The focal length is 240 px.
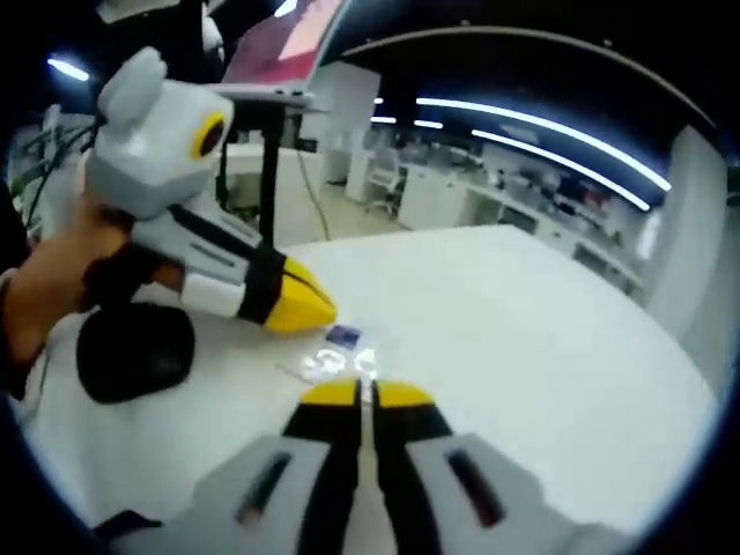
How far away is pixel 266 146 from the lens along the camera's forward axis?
0.423 m

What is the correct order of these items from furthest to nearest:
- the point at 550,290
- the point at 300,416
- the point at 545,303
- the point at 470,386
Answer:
the point at 550,290, the point at 545,303, the point at 470,386, the point at 300,416

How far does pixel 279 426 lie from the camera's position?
10.4 centimetres

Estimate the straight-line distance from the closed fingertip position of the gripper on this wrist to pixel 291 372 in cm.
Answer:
6.0

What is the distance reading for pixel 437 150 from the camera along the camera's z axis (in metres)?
4.303

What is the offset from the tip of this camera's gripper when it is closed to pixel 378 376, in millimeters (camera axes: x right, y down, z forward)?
(-4, 11, 21)

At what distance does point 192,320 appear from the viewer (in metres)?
0.148

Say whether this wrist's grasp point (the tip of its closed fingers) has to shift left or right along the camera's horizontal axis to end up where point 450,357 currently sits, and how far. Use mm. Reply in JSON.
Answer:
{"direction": "right", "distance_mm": 52}

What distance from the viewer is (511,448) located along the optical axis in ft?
0.338

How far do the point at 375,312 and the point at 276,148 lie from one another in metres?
0.426

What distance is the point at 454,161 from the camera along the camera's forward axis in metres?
4.296

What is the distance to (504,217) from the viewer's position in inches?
100.09

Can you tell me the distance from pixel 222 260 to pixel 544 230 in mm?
2180

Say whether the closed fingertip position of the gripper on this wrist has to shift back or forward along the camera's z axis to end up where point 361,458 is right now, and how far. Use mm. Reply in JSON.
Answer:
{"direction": "back", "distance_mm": 32}

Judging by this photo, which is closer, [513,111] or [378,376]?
[378,376]

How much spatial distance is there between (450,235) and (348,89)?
4345 mm

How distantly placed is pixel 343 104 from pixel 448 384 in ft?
14.955

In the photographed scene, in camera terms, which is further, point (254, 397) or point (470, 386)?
point (470, 386)

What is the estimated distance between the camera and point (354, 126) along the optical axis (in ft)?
12.570

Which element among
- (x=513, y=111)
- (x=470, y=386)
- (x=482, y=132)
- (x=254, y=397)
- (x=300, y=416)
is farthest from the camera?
(x=482, y=132)

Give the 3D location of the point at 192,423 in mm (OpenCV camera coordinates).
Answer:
(-94, 81, 85)

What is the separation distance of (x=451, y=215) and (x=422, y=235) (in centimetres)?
211.6

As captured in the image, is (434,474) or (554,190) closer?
(434,474)

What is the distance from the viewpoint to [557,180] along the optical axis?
3.384 m

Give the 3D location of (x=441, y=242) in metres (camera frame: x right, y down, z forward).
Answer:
(0.125, -0.055, 0.401)

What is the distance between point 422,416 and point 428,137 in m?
5.462

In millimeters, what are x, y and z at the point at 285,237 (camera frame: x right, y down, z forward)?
(-655, -288, 1823)
